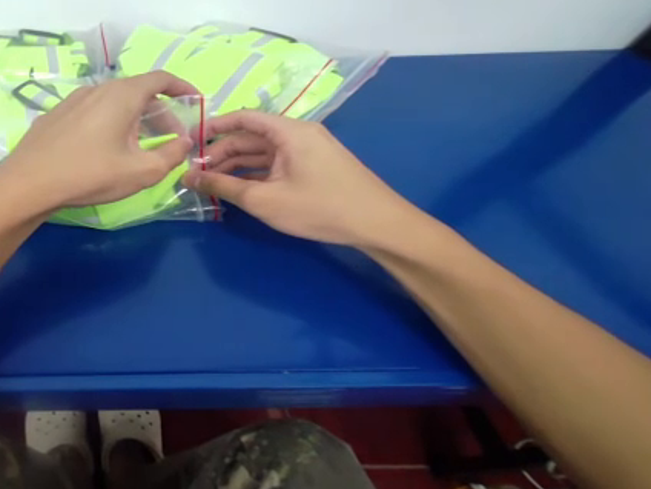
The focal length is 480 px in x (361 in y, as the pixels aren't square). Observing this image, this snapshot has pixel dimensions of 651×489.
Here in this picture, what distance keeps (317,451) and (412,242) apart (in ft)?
1.154

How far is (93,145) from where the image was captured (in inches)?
8.08

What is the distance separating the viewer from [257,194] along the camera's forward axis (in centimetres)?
27.3

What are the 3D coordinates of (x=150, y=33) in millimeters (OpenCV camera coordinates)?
(-128, -237, 379)

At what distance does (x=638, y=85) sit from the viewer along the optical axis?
2.298 feet

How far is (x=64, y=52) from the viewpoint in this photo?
1.183 feet

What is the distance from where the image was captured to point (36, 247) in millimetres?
323

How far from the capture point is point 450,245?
0.278 metres

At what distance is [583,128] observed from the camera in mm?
726

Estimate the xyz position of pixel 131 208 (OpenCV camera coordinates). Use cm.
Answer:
(-10.8, -2.5, 28.6)

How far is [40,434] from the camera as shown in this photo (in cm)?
79.1

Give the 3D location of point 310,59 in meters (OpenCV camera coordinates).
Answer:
(-0.004, -0.185, 0.388)

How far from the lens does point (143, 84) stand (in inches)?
9.03
